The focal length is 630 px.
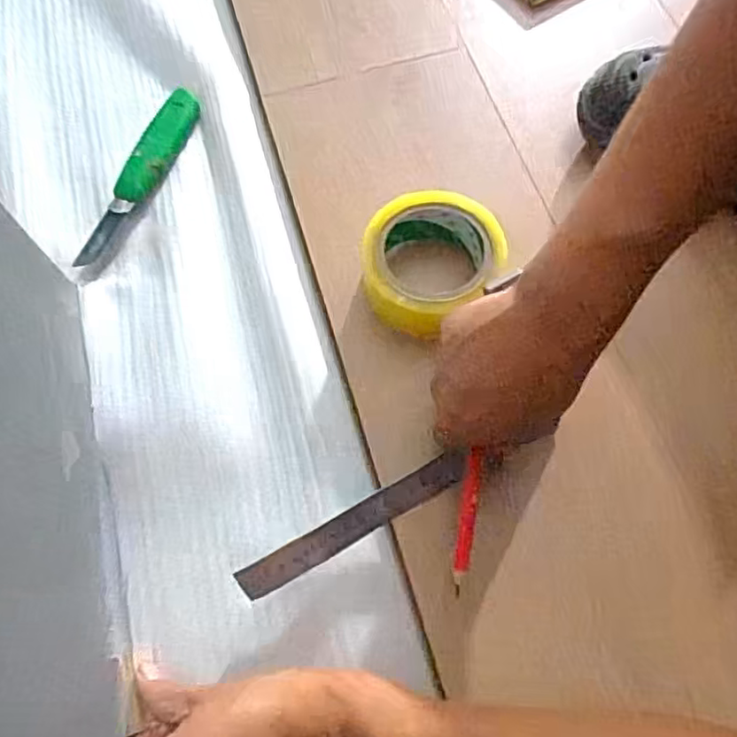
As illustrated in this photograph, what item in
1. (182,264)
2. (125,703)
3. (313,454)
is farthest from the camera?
(182,264)

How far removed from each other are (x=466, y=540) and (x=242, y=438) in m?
0.184

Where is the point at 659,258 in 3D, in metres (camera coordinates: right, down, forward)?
(0.143, -0.054, 0.311)

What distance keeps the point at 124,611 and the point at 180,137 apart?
0.394 meters

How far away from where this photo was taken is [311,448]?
1.536ft

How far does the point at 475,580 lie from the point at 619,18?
1.795 feet

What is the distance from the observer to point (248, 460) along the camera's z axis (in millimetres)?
471

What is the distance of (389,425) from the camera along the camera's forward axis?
0.483m

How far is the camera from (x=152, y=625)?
40.3 centimetres

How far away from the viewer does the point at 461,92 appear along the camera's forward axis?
1.947 ft

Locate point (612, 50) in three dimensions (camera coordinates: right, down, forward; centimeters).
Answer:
(23.9, -31.1, 61.8)

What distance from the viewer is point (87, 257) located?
507mm

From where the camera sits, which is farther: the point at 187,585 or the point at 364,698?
the point at 187,585

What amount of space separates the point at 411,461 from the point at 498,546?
0.290 ft

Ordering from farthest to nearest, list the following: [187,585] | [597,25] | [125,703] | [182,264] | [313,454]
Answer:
[597,25], [182,264], [313,454], [187,585], [125,703]

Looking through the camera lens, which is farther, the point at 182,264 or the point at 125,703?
the point at 182,264

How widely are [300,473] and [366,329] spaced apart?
12.2cm

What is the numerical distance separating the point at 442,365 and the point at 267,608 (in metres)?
0.200

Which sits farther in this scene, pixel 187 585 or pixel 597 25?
pixel 597 25

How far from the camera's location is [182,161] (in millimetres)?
556

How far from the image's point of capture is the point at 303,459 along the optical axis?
1.530 ft

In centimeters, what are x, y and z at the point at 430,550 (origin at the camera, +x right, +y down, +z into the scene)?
(4.3, 12.6, 43.6)

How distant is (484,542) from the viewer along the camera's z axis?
43.1 cm
